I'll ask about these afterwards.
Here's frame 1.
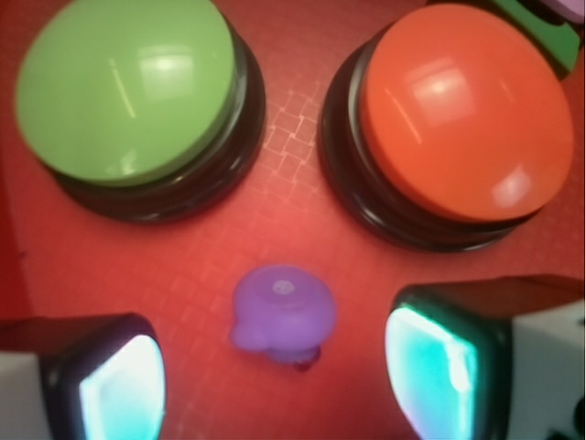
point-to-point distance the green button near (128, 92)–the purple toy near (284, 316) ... 7.7cm
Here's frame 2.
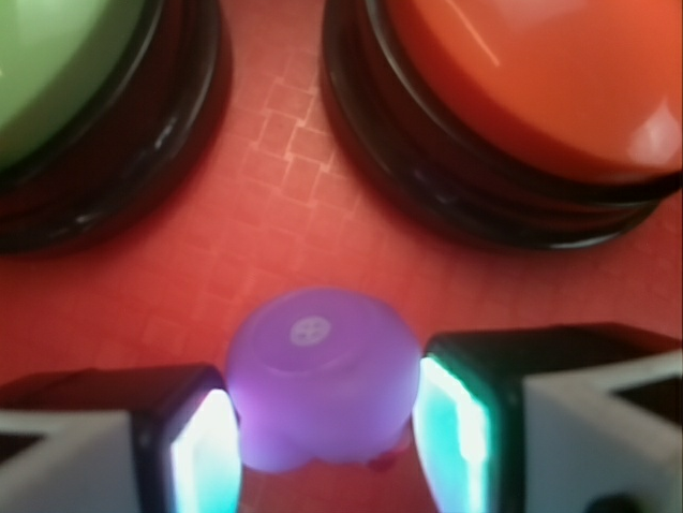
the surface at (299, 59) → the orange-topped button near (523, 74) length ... 5.2cm
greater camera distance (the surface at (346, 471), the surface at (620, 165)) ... the surface at (346, 471)
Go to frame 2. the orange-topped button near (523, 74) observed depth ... 4.6cm
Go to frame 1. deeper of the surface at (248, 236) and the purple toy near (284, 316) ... the surface at (248, 236)
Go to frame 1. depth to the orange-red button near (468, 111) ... 8.2cm
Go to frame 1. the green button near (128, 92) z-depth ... 8.4cm
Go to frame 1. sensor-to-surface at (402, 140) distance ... 8.1cm
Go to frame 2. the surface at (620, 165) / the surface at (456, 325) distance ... 4.1cm
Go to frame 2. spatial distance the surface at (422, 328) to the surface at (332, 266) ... 2.3cm
